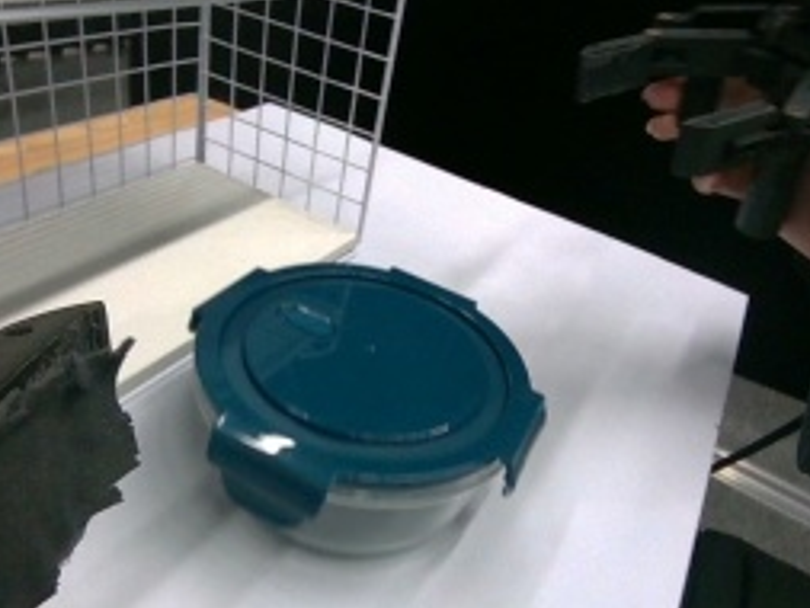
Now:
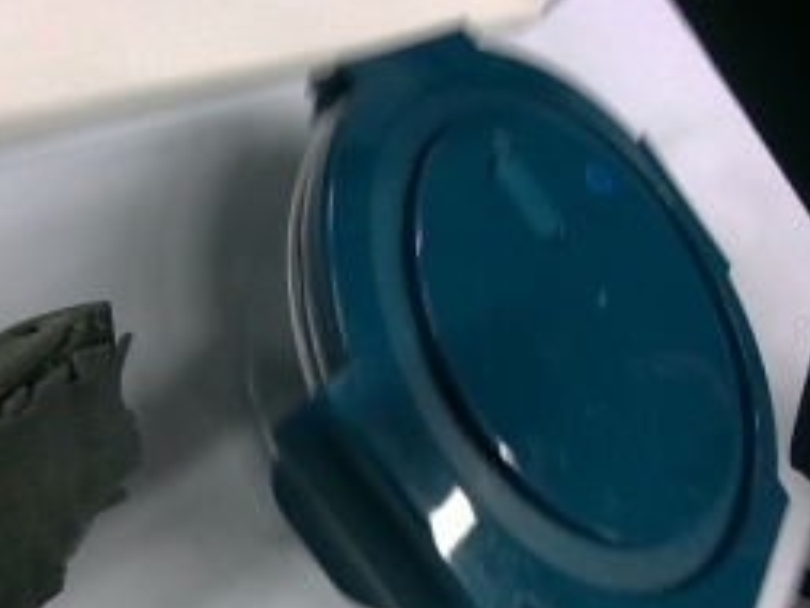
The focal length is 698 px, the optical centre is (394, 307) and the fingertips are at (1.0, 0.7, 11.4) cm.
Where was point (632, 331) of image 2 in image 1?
[396, 346]
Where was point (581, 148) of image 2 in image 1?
[344, 288]
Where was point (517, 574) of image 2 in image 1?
[339, 464]
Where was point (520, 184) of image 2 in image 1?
[305, 317]
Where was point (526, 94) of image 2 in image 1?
[302, 279]
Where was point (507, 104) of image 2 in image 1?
[291, 287]
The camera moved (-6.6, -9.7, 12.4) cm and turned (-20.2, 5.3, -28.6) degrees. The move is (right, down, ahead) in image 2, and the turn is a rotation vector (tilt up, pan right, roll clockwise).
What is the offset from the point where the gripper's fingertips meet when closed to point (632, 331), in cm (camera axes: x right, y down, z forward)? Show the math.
In image 1: (396, 346)
Lens distortion: small
Without the rotation = (396, 346) rotated by (20.2, -5.3, 28.6) degrees = (375, 83)
Disparity in x = 375 - 632 = -257 px
Pixels from centre = 375 - 394 = -19 px
Depth = (focal length · move right - pixels from centre · move ahead) / disparity = (698 · (-6.6) - (-19) · 12.4) / (-257) = (-4606.8 - (-235.6)) / (-257) = -4371.2 / (-257) = 17.0 cm
Right of the camera = (x - centre x) · depth / focal length = (632 - 394) · 17.0 / 698 = 5.8 cm
Down from the camera = (y - centre y) · depth / focal length = (331 - 307) · 17.0 / 698 = 0.6 cm
Offset = (right, down, depth) - fingertips = (5.8, 0.6, 17.0) - (1.0, 0.7, 11.4) = (4.8, -0.1, 5.6) cm
If I closed now, would that point be between the fingertips? no
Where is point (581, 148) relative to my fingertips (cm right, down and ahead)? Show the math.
In image 1: (344, 288)
Lens distortion: small
Without the rotation = (344, 288) rotated by (20.2, -5.3, 28.6) degrees = (355, -4)
Disparity in x = 355 - 581 = -226 px
Pixels from centre = 355 - 394 = -39 px
Depth = (focal length · move right - pixels from centre · move ahead) / disparity = (698 · (-6.6) - (-39) · 12.4) / (-226) = (-4606.8 - (-483.6)) / (-226) = -4123.2 / (-226) = 18.2 cm
Right of the camera = (x - centre x) · depth / focal length = (581 - 394) · 18.2 / 698 = 4.9 cm
Down from the camera = (y - centre y) · depth / focal length = (148 - 307) · 18.2 / 698 = -4.1 cm
Offset = (right, down, depth) - fingertips = (4.9, -4.1, 18.2) - (1.0, 0.7, 11.4) = (3.9, -4.8, 6.8) cm
If I closed now, would that point be between the fingertips? no
